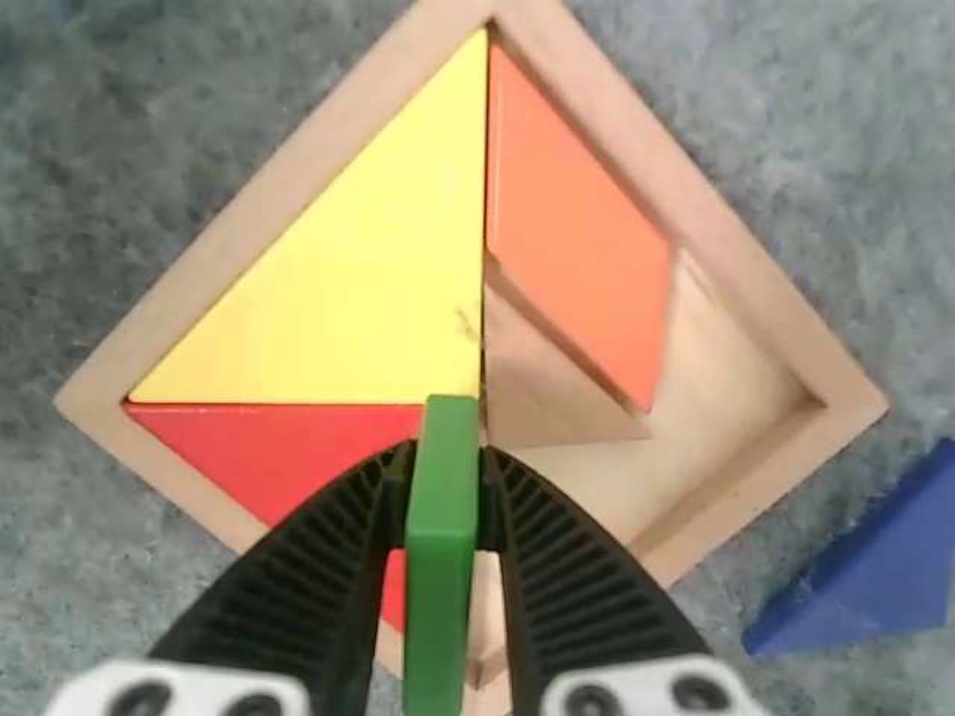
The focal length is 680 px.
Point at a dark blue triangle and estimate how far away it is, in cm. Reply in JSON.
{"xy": [872, 575], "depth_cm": 17.0}
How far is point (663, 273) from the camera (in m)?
0.14
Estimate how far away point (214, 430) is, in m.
0.15
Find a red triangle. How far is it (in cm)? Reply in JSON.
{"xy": [252, 446], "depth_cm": 14.7}
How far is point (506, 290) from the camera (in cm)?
14.2
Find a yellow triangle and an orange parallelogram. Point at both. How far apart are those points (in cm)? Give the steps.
Yellow triangle: pixel (349, 291), depth ≈ 13.9 cm
Orange parallelogram: pixel (573, 246), depth ≈ 14.1 cm
Difference across the image ≈ 4.7 cm
Depth difference = 14.1 - 13.9 = 0.2 cm
Straight-line distance = √(difference across the image² + depth difference²) = √(4.7² + 0.2²) = 4.7 cm
